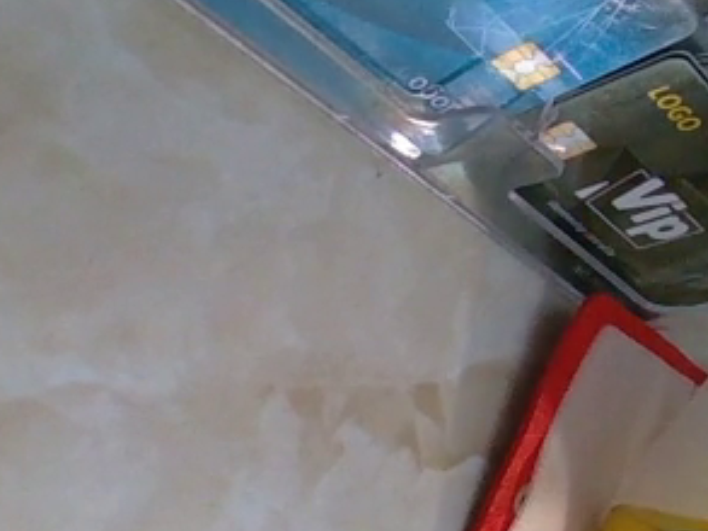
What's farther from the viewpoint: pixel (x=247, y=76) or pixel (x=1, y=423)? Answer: pixel (x=247, y=76)
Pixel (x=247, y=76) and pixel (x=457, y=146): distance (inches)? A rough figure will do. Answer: 2 in
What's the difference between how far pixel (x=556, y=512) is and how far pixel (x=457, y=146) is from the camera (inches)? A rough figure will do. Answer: 2 in
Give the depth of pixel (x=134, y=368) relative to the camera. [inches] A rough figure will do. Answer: 7 in
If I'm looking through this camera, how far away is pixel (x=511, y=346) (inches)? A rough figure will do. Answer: 10 in
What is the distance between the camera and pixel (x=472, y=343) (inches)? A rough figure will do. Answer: 9 in
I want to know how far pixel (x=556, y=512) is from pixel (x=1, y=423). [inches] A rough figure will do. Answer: 6 in
